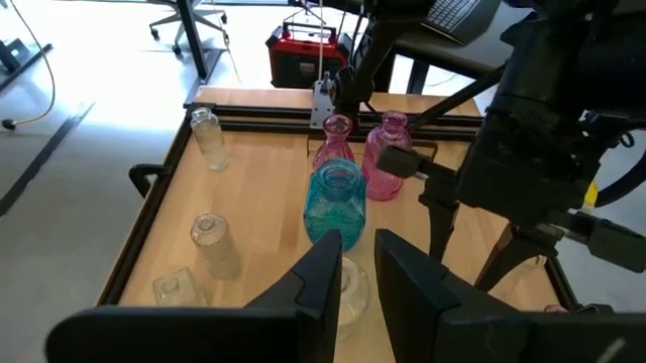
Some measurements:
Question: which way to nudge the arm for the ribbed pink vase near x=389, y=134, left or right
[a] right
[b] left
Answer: [a]

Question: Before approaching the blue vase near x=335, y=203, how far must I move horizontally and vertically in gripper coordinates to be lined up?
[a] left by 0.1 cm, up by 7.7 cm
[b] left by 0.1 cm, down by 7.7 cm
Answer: [b]

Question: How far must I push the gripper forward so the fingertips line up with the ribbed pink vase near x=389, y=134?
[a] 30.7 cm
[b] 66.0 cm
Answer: [a]

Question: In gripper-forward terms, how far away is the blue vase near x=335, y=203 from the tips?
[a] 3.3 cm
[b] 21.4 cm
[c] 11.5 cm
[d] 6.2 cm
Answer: [b]

